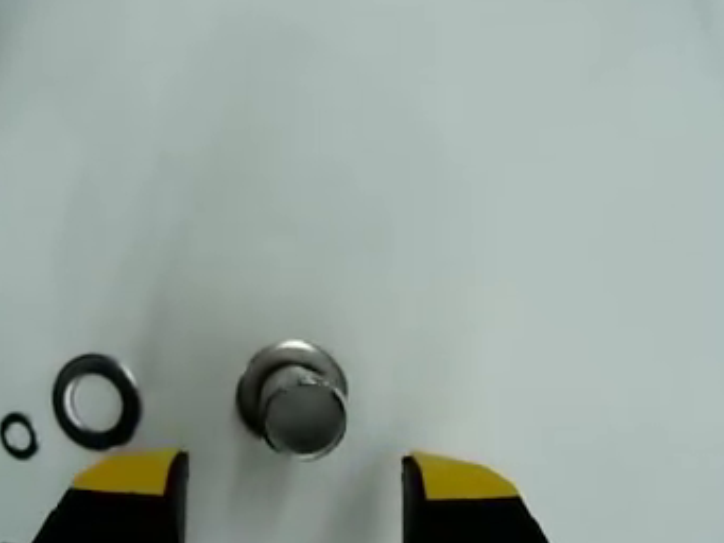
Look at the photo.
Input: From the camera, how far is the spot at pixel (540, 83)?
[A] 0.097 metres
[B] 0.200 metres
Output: B
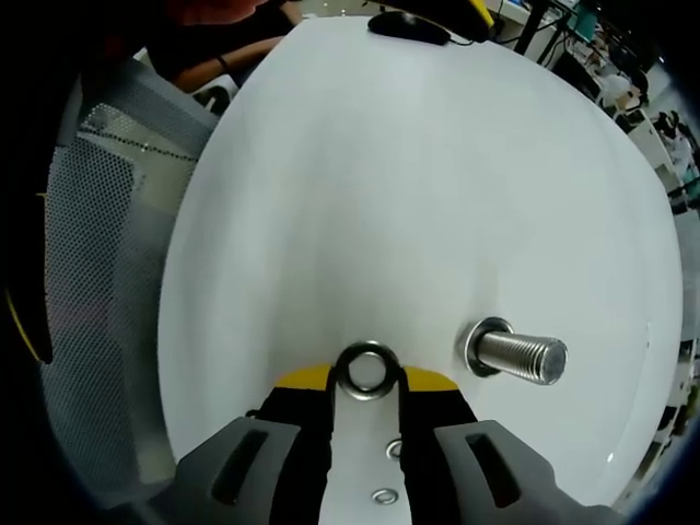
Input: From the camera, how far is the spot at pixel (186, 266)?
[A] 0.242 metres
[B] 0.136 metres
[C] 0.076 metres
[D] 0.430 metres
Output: B
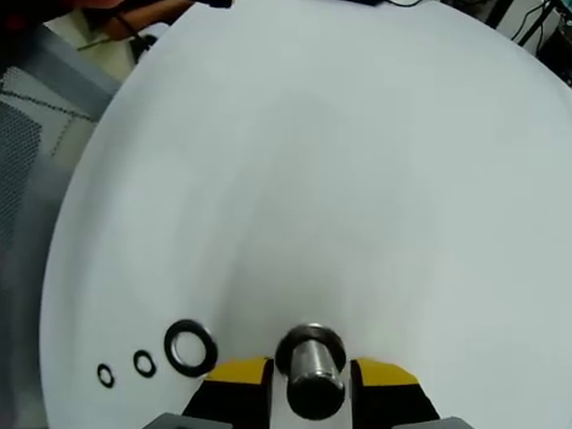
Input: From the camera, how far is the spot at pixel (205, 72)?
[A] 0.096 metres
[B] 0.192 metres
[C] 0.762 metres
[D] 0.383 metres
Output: B
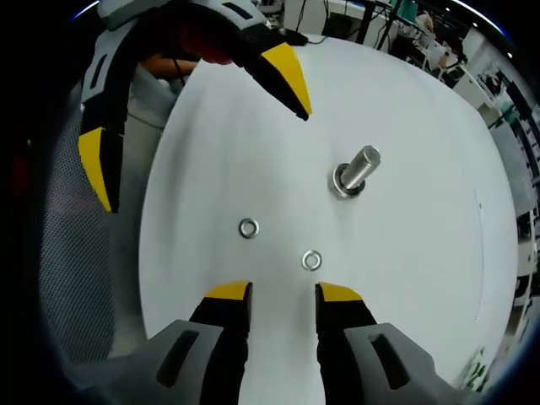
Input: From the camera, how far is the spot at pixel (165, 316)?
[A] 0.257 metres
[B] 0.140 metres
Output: B
